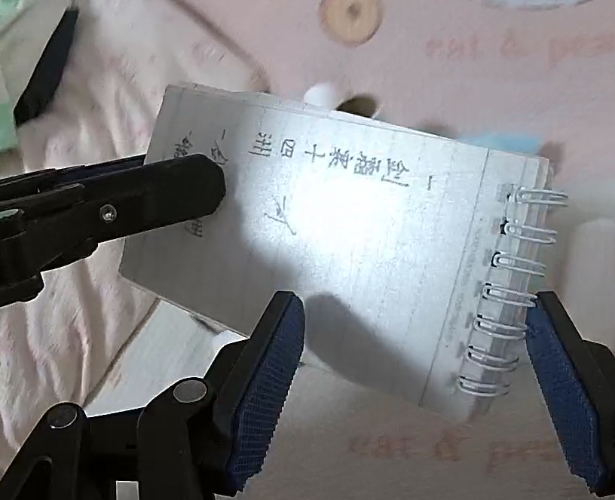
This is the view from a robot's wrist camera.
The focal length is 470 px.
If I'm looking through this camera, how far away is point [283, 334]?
~10.5 centimeters.

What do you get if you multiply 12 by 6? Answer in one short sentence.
Multiplying 12 by 6 gives 72.

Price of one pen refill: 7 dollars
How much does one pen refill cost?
One pen refill costs 7 dollars.

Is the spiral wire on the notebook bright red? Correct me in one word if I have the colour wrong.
Silver

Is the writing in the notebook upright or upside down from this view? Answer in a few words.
It's upside down.

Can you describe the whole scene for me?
A small spiral-bound notebook with handwritten characters lies on a pale pink printed fabric. Black gripper parts, some with blue textured pads, reach in around it from the left and the lower corners. A bright patch of light falls across the page.

